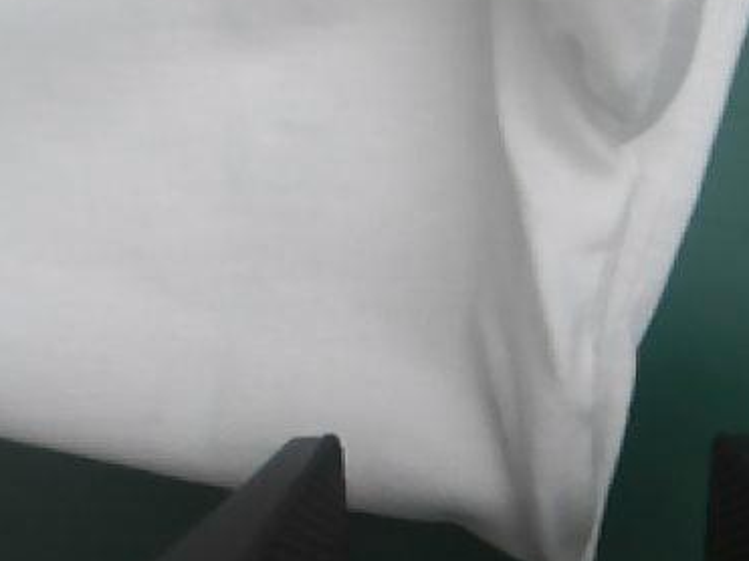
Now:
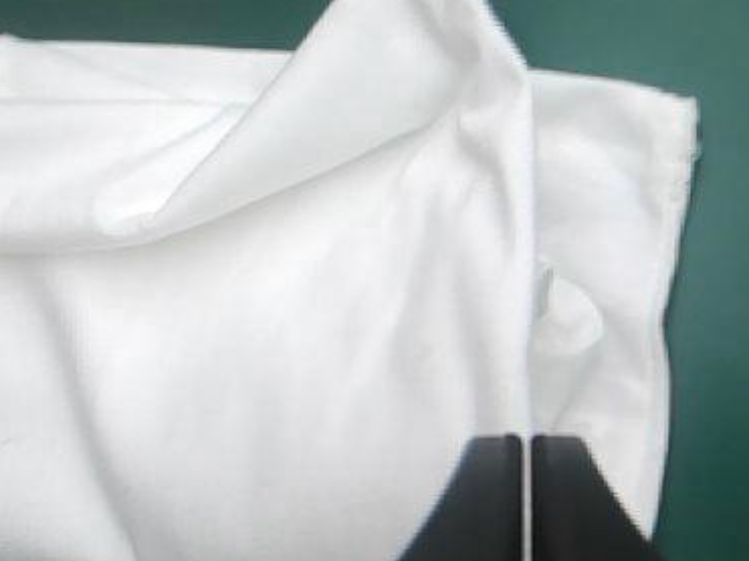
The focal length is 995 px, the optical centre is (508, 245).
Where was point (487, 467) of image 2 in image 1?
on the gripper
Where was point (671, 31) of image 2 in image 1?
out of view
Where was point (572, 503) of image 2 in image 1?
on the gripper
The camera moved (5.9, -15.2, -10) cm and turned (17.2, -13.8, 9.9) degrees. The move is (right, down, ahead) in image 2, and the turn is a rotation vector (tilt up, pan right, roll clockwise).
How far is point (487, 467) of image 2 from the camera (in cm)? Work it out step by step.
Same point in image 1: it moves with the camera, so can't triangulate
Depth by eye ~ 10.8 cm
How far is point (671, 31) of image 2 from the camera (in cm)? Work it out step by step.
Same point in image 1: out of view, so can't triangulate
Depth by eye ~ 27.5 cm
